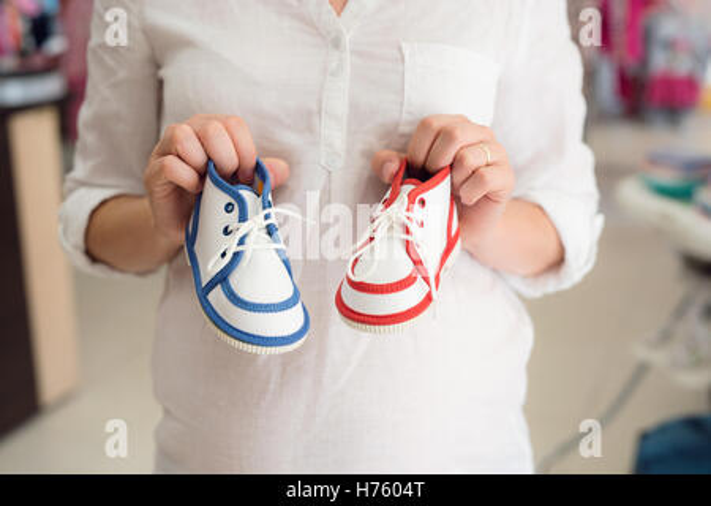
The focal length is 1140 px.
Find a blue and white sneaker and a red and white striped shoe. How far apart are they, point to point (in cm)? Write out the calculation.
Blue and white sneaker: pixel (244, 266), depth ≈ 70.9 cm
Red and white striped shoe: pixel (402, 255), depth ≈ 71.8 cm
Gap across the image ≈ 9.9 cm
Depth gap = 71.8 - 70.9 = 0.9 cm
Total distance = sqrt(gap across the image^2 + depth gap^2) = sqrt(9.9^2 + 0.9^2) = 9.9 cm
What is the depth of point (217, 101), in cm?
78.0
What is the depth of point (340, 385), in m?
0.804
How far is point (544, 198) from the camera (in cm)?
84.5
